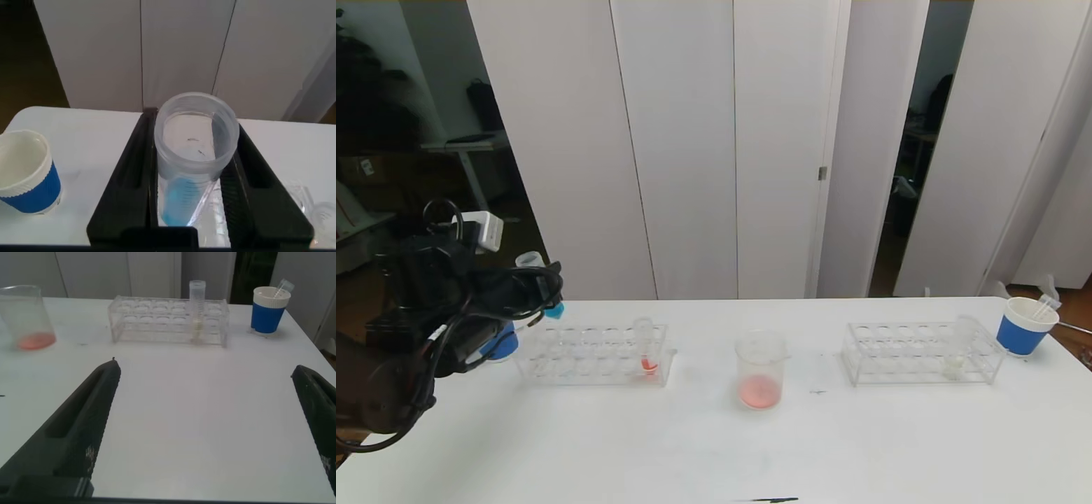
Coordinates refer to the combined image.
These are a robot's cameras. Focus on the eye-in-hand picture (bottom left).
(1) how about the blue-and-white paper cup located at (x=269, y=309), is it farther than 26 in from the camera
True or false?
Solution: false
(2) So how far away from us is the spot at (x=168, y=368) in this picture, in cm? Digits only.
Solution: 41.7
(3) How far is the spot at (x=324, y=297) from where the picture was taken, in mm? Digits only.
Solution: 1362
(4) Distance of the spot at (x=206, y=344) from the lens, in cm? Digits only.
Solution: 47.5
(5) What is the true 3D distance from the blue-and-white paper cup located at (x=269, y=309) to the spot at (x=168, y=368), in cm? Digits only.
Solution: 24.9
